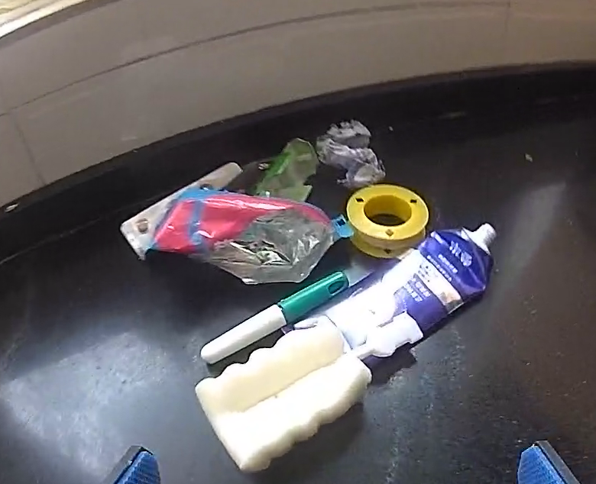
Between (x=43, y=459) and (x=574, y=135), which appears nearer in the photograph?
(x=43, y=459)

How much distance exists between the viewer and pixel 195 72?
13.50 inches

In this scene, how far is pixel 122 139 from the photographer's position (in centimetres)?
35.4

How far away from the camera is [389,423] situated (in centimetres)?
23.2

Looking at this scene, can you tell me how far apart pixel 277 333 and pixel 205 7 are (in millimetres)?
238

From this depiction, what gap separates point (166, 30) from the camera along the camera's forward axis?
1.019ft

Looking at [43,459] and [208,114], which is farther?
[208,114]

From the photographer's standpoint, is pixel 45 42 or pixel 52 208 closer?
pixel 45 42

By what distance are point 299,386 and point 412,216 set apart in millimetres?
151

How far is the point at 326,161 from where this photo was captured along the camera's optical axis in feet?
1.207

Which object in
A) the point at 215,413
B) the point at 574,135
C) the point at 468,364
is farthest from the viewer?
the point at 574,135

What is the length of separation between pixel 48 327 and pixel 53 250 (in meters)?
0.081

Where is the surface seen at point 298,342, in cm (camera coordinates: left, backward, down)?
(0.0, -23.4, 5.1)

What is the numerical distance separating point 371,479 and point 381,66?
340 millimetres

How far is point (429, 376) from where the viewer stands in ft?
0.817

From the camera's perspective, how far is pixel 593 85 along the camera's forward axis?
48.6 centimetres

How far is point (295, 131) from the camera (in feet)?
1.299

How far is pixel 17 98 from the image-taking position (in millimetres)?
292

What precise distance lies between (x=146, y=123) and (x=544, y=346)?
33.0 cm

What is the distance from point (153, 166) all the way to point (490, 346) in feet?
0.930

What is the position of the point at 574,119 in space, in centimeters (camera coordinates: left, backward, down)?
(-30.3, -45.0, -15.1)

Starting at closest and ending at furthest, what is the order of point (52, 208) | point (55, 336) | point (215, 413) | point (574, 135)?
1. point (215, 413)
2. point (55, 336)
3. point (52, 208)
4. point (574, 135)

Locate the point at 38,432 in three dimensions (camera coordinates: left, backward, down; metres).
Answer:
(0.163, -0.239, 0.109)
